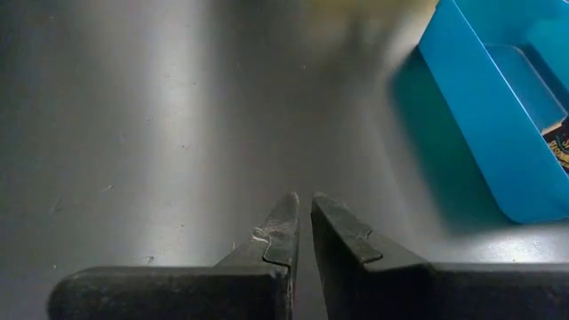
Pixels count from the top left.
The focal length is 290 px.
### what is distance of pixel x=318, y=20 to the camera
347 mm

### Where along the depth axis is pixel x=412, y=223, counting from the camera?
241 mm

### What depth would a depth sensor at the camera report for pixel x=236, y=306?
36 mm

### Can you tell how far pixel x=411, y=20 is from the camera?
386 mm

### farther from camera: pixel x=343, y=229 than pixel x=458, y=175? Answer yes or no.
no

### How far is pixel x=308, y=91 from where the picture was taken?
288 mm

